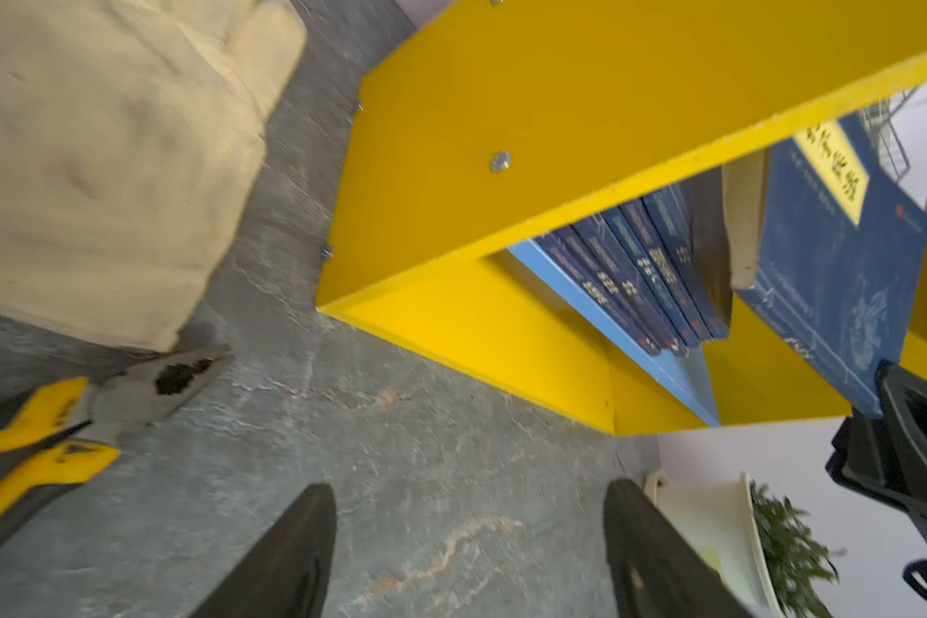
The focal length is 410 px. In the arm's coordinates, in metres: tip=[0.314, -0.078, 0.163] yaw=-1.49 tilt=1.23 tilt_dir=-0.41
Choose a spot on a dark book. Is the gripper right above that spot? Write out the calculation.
Dark book: pixel (555, 247)
Going straight down, the gripper lands at: (173, 519)
Offset right in the image ≈ 0.067 m
Offset up in the image ≈ 0.101 m
Image right, in the arm's axes = (cos(yaw), sin(yaw)) = (cos(-1.49), sin(-1.49)) = (0.081, -0.997)
Image up, in the arm's axes = (-sin(yaw), cos(yaw)) = (0.997, 0.081)
Move = offset right × image right + offset up × image up = 0.067 × (0.081, -0.997) + 0.101 × (0.997, 0.081) = (0.106, -0.059) m
Target = tip + move = (0.314, -0.078) + (0.106, -0.059) = (0.420, -0.137) m
Distance to move = √(0.106² + (-0.059)²) = 0.121 m
Lined up (within 0.02 m)? 0.121 ≥ 0.02, so no
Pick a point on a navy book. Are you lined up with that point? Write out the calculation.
Navy book: pixel (827, 229)
Going straight down, the gripper lands at: (173, 519)
Offset right in the image ≈ 0.174 m
Offset up in the image ≈ 0.123 m
Image right, in the arm's axes = (cos(yaw), sin(yaw)) = (cos(-1.49), sin(-1.49)) = (0.081, -0.997)
Image up, in the arm's axes = (-sin(yaw), cos(yaw)) = (0.997, 0.081)
Move = offset right × image right + offset up × image up = 0.174 × (0.081, -0.997) + 0.123 × (0.997, 0.081) = (0.137, -0.164) m
Target = tip + move = (0.314, -0.078) + (0.137, -0.164) = (0.451, -0.242) m
Distance to move = √(0.137² + (-0.164)²) = 0.214 m
Lined up (within 0.02 m)? 0.214 ≥ 0.02, so no
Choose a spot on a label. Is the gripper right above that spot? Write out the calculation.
Label: pixel (827, 148)
Going straight down, the gripper lands at: (173, 519)
Offset right in the image ≈ 0.160 m
Offset up in the image ≈ 0.160 m
Image right, in the arm's axes = (cos(yaw), sin(yaw)) = (cos(-1.49), sin(-1.49)) = (0.081, -0.997)
Image up, in the arm's axes = (-sin(yaw), cos(yaw)) = (0.997, 0.081)
Move = offset right × image right + offset up × image up = 0.160 × (0.081, -0.997) + 0.160 × (0.997, 0.081) = (0.172, -0.147) m
Target = tip + move = (0.314, -0.078) + (0.172, -0.147) = (0.486, -0.225) m
Distance to move = √(0.172² + (-0.147)²) = 0.226 m
Lined up (within 0.02 m)? 0.226 ≥ 0.02, so no
